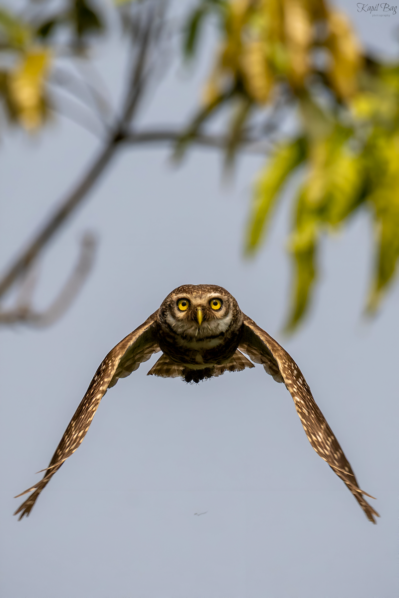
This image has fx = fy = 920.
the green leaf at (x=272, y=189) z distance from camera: 32.2 inches
